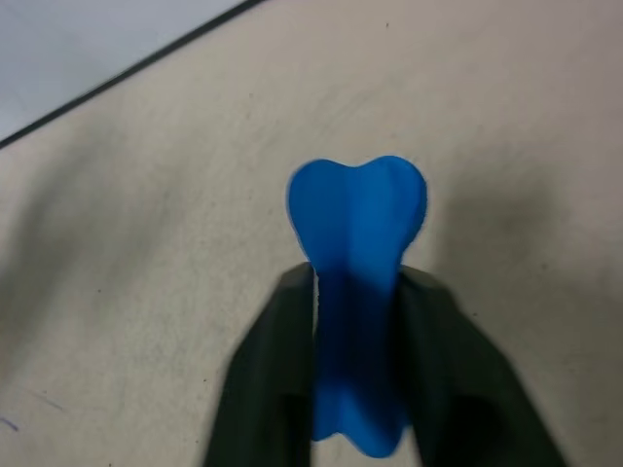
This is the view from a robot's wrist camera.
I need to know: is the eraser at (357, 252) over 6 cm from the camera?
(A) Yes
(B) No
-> A
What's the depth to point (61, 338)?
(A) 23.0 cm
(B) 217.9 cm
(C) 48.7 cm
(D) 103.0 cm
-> A
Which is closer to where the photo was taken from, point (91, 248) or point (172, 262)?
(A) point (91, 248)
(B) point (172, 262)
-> B
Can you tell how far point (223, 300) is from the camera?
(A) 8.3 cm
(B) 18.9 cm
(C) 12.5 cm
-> B
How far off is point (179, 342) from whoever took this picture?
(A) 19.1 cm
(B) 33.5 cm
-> A
